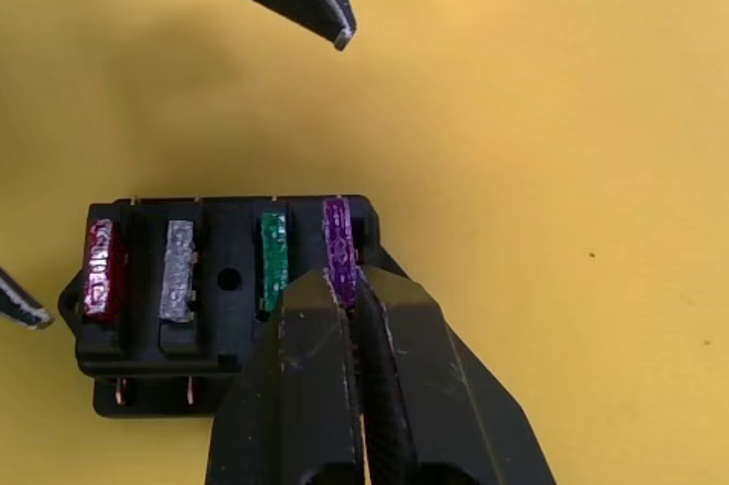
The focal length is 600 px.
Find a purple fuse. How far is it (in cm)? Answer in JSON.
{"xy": [343, 268], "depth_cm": 9.9}
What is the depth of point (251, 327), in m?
0.13
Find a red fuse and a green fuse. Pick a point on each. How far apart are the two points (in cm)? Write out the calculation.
Red fuse: at (102, 245), depth: about 12.7 cm
Green fuse: at (271, 222), depth: about 13.4 cm
Difference in the image plane: about 3.6 cm
Depth difference = 13.4 - 12.7 = 0.7 cm
Distance = sqrt(difference in the image plane^2 + depth difference^2) = sqrt(3.6^2 + 0.7^2) = 3.7 cm
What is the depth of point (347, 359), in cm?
7.0
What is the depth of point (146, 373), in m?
0.13
